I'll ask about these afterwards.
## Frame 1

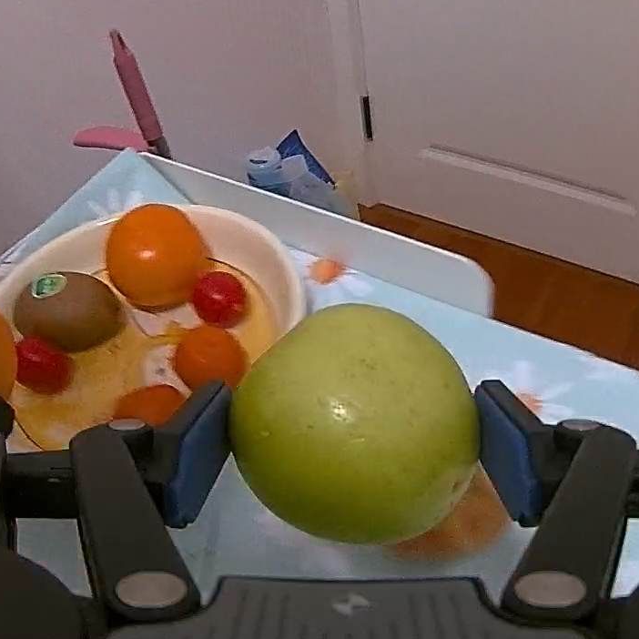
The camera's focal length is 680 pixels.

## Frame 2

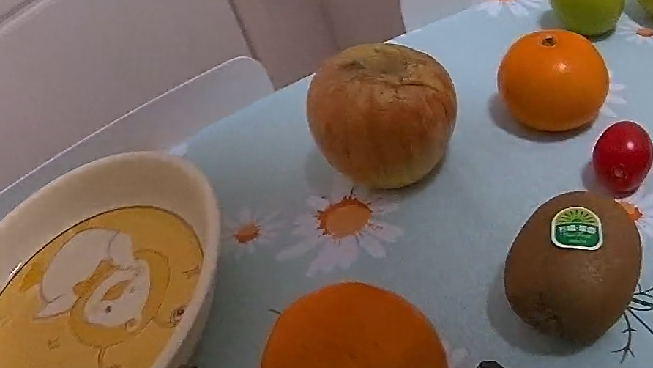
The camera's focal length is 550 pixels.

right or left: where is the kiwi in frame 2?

Right

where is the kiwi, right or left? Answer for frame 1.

Left

